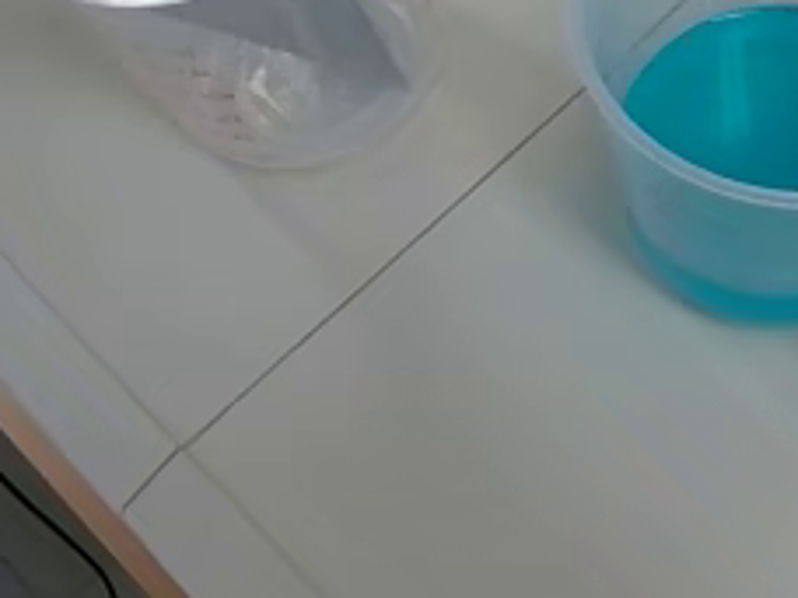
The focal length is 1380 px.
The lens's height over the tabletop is 0.31 meters.
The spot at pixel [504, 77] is 0.00 meters above the tabletop.
